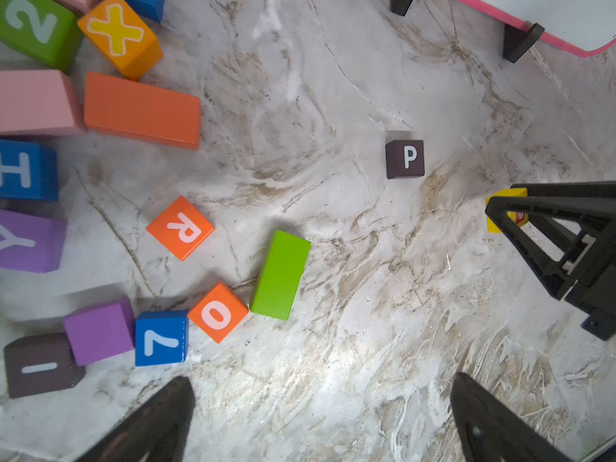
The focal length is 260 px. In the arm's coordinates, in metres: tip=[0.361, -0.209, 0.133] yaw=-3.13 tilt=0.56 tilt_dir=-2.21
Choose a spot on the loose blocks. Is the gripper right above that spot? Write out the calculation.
Loose blocks: pixel (15, 241)
Where the gripper would land: (272, 307)
Gap right in the picture ≈ -0.140 m
Gap up in the picture ≈ 0.050 m
Picture right, in the arm's axes = (cos(yaw), sin(yaw)) = (cos(-3.13), sin(-3.13)) = (-1.000, -0.012)
Picture up, in the arm's axes = (-sin(yaw), cos(yaw)) = (0.012, -1.000)
Move = gap right · picture right + gap up · picture up = -0.140 · (-1.000, -0.012) + 0.050 · (0.012, -1.000) = (0.141, -0.048) m
New position = tip + move = (0.361, -0.209) + (0.141, -0.048) = (0.502, -0.257) m
Distance to move = √(0.141² + (-0.048)²) = 0.149 m
Lined up (within 0.02 m)? 0.149 ≥ 0.02, so no
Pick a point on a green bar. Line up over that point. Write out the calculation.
Green bar: pixel (280, 275)
Where the gripper would land: (272, 307)
Gap right in the picture ≈ 0.006 m
Gap up in the picture ≈ 0.023 m
Picture right, in the arm's axes = (cos(yaw), sin(yaw)) = (cos(-3.13), sin(-3.13)) = (-1.000, -0.012)
Picture up, in the arm's axes = (-sin(yaw), cos(yaw)) = (0.012, -1.000)
Move = gap right · picture right + gap up · picture up = 0.006 · (-1.000, -0.012) + 0.023 · (0.012, -1.000) = (-0.006, -0.023) m
New position = tip + move = (0.361, -0.209) + (-0.006, -0.023) = (0.355, -0.232) m
Distance to move = √((-0.006)² + (-0.023)²) = 0.024 m
Lined up before the move (within 0.02 m)? 0.024 ≥ 0.02, so no
